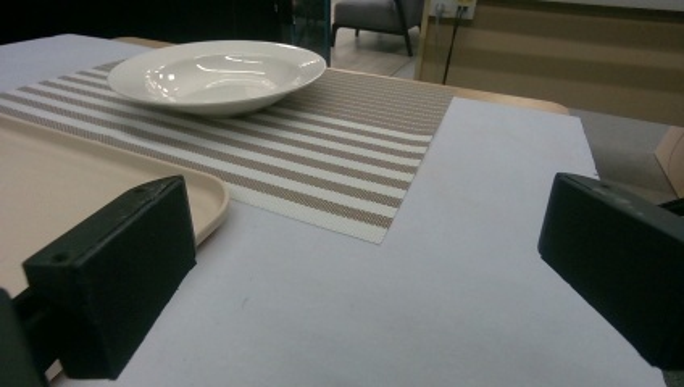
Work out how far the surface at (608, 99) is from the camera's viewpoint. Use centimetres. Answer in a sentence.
The photo places the surface at (608, 99) at a depth of 135 centimetres.

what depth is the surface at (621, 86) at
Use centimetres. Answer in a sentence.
The camera is separated from the surface at (621, 86) by 132 centimetres.

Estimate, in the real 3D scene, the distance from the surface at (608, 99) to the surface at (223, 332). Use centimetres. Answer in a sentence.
In the real scene, the surface at (608, 99) and the surface at (223, 332) are separated by 168 centimetres, point to point.

